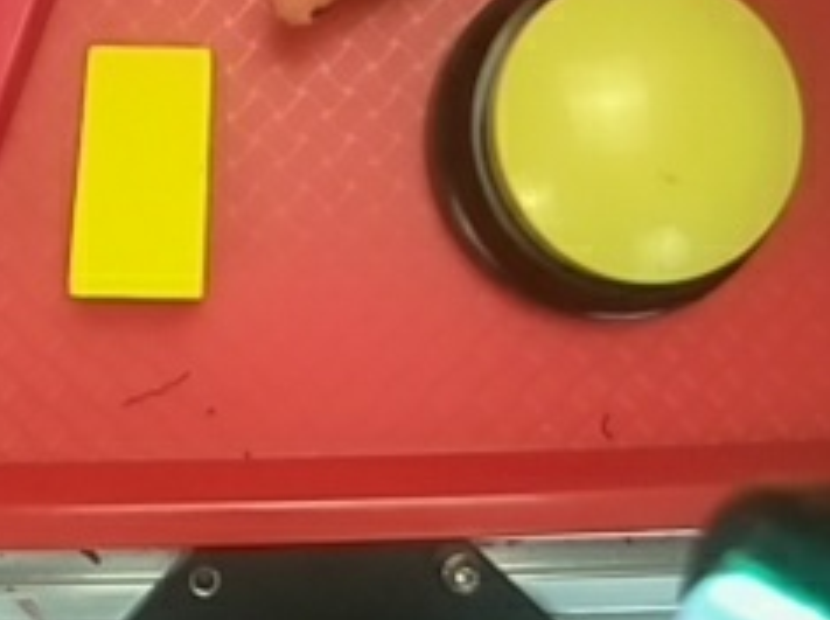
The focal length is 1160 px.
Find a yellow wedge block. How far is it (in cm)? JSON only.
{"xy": [141, 173], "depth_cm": 26.1}
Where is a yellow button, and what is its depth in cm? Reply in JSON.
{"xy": [628, 124], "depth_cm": 24.6}
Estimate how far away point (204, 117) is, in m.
0.267
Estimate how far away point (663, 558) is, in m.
0.282
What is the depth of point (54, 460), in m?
0.275
